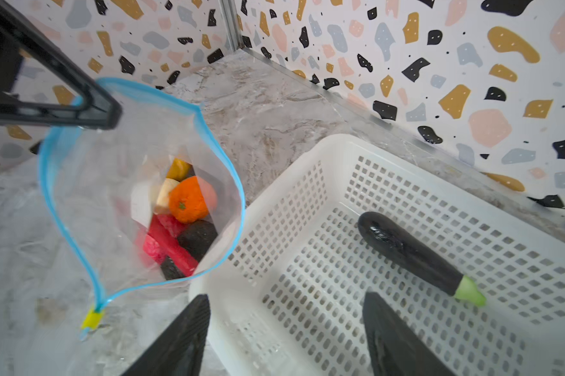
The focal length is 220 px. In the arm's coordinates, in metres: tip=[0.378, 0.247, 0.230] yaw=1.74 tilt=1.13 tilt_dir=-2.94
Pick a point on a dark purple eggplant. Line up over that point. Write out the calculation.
Dark purple eggplant: pixel (391, 241)
Going straight down, the gripper lands at: (297, 340)
Gap right in the image ≈ 0.124 m
Gap up in the image ≈ 0.091 m
Image right, in the arm's axes = (cos(yaw), sin(yaw)) = (cos(1.74), sin(1.74)) = (-0.168, 0.986)
Image up, in the arm's axes = (-sin(yaw), cos(yaw)) = (-0.986, -0.168)
Move = gap right × image right + gap up × image up = 0.124 × (-0.168, 0.986) + 0.091 × (-0.986, -0.168) = (-0.111, 0.107) m
New position = tip + move = (0.378, 0.247) + (-0.111, 0.107) = (0.267, 0.354) m
Distance to move = √((-0.111)² + 0.107²) = 0.154 m
Lined up before the move (within 0.02 m)? 0.154 ≥ 0.02, so no
